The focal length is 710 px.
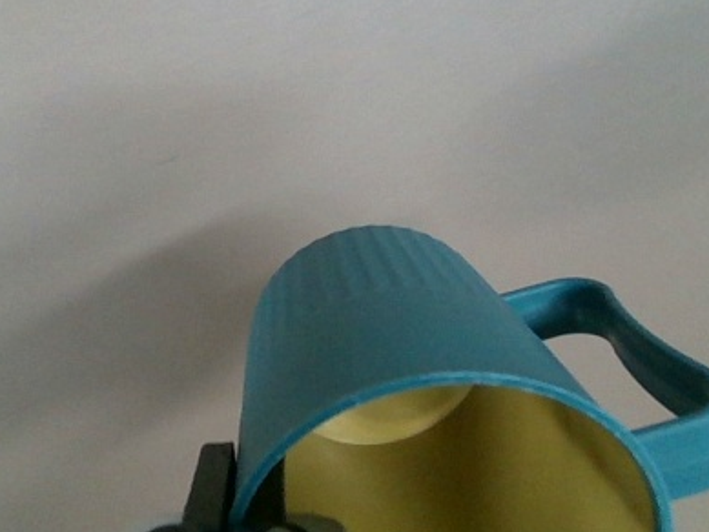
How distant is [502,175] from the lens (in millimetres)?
396

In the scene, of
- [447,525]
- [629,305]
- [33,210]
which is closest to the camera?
[447,525]

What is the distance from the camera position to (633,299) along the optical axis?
0.44 m

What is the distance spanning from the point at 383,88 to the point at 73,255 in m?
0.19

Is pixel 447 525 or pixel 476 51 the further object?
pixel 476 51

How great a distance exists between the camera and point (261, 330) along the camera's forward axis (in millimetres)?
189

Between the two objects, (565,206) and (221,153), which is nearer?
(221,153)

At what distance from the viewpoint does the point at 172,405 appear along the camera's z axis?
41.5 centimetres

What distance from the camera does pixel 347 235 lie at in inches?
8.33

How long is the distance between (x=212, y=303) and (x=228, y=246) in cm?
3.5

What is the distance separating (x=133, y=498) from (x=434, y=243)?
1.029ft

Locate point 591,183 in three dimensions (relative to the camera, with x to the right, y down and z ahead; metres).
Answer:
(0.132, -0.047, 0.406)

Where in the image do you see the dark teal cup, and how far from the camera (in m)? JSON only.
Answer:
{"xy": [432, 363], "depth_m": 0.132}

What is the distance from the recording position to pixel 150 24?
1.107 ft

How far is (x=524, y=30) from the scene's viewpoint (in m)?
0.37

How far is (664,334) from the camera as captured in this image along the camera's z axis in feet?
1.48

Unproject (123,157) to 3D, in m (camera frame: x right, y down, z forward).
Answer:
(-0.122, -0.057, 0.359)

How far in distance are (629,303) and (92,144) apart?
323 millimetres
